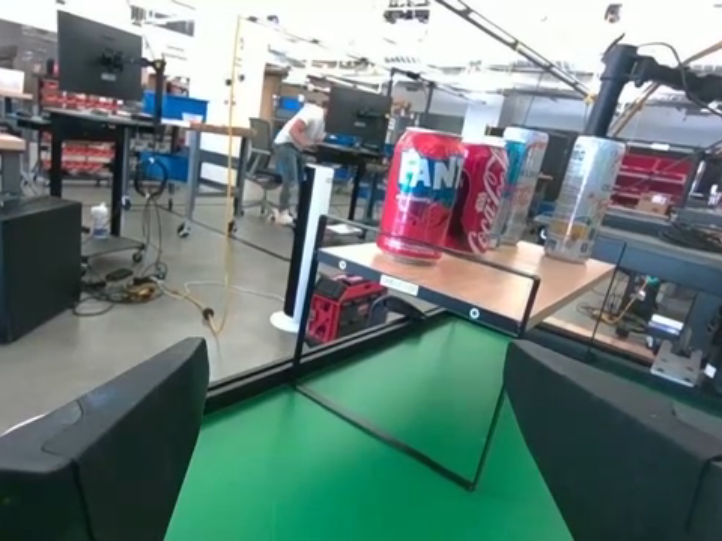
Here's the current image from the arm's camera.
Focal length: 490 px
1. With col = int(2 * x / width), which index would the red Coca-Cola can at [485, 164] get, column 1 or column 0?
column 1
2. If the red Coca-Cola can at [485, 164] slid sideways at a constant speed, which way, left or right, would get it out of the photo sooner?
right
